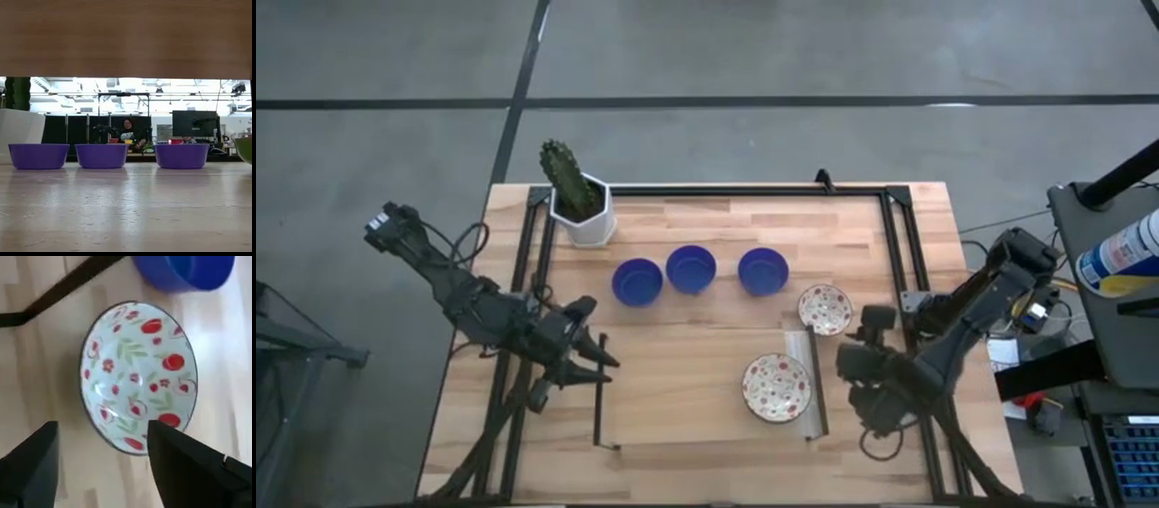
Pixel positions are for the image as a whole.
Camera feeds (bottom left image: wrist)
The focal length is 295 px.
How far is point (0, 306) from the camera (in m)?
0.23
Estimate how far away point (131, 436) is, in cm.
24.8
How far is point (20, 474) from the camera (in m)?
0.07
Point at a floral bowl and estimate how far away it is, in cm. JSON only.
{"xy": [138, 375], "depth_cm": 28.4}
